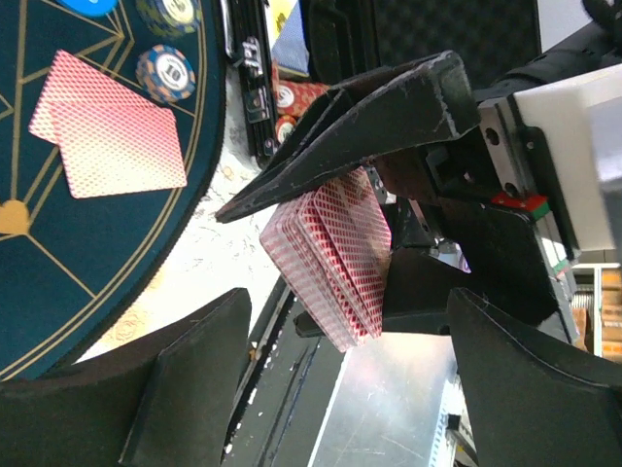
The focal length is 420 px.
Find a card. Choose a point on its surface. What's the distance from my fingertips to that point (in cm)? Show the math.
Where the fingertips would meet: at (350, 290), depth ≈ 14.9 cm
Card: at (119, 141), depth ≈ 30.2 cm
Ahead = object depth - fingertip depth = 30.2 - 14.9 = 15.3 cm
Right of the fingertips ≈ -17.1 cm
Down from the fingertips ≈ -8.9 cm
Distance = √(ahead² + right² + down²) = √(15.3² + (-17.1)² + (-8.9)²) = 24.6 cm
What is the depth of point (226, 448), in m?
0.37
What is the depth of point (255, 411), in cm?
40.2
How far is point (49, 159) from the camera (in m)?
0.27
